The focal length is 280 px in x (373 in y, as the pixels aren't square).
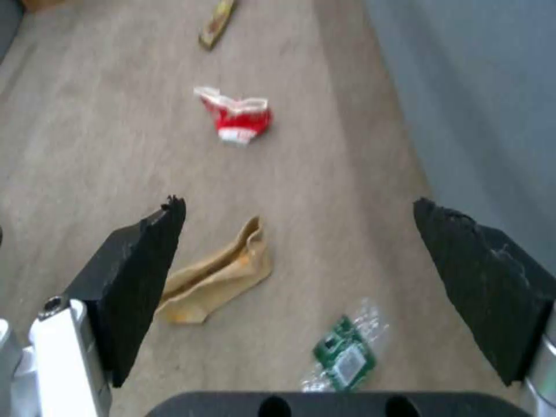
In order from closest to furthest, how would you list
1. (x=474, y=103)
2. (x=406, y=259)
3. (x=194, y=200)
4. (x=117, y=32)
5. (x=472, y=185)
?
1. (x=474, y=103)
2. (x=472, y=185)
3. (x=406, y=259)
4. (x=194, y=200)
5. (x=117, y=32)

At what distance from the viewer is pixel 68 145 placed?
0.705m

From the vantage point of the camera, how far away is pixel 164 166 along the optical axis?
23.94 inches

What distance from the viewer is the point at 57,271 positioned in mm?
541

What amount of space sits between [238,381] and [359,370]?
17.2 centimetres

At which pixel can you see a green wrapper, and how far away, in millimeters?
(344, 355), 328 millimeters

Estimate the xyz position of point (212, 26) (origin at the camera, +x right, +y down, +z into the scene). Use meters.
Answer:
(-0.188, -0.385, 0.788)

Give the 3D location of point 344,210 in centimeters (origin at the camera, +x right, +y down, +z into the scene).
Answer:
(11.0, 0.0, 48.2)

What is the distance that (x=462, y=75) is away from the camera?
0.289 m

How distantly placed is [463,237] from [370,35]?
0.668m

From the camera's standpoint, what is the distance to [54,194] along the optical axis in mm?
636

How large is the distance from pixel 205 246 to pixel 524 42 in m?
0.451

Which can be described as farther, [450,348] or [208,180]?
[208,180]

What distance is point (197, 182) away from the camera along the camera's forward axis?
572mm

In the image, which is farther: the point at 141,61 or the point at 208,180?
the point at 141,61

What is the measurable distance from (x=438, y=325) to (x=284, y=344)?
211mm

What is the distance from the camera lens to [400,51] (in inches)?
18.27

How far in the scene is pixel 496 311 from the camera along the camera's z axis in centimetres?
8.5
